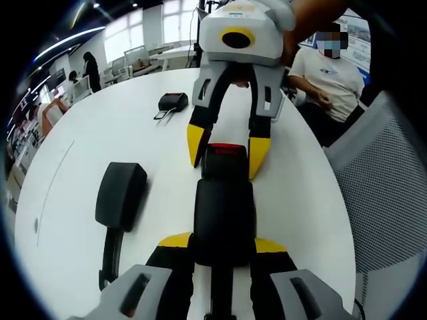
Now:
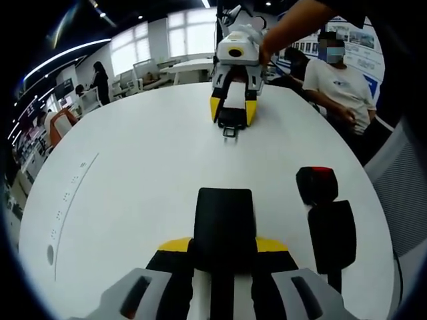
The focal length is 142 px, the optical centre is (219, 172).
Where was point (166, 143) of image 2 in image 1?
[118, 125]
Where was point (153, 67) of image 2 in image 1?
[145, 53]
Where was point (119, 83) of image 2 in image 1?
[110, 70]
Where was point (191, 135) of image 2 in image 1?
[138, 117]
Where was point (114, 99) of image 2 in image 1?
[105, 85]
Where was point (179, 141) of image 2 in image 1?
[127, 123]
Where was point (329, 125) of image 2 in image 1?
[291, 104]
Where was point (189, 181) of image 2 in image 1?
[120, 153]
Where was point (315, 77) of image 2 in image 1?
[303, 63]
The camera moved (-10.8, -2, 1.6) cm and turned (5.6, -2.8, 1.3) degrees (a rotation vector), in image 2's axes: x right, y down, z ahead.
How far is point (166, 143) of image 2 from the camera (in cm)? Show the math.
Same point in image 1: (118, 125)
Lens distortion: too large to triangulate
Estimated depth ≈ 22.7 cm
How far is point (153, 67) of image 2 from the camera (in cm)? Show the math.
Same point in image 1: (145, 53)
Lens distortion: too large to triangulate
Estimated depth ≈ 186.3 cm
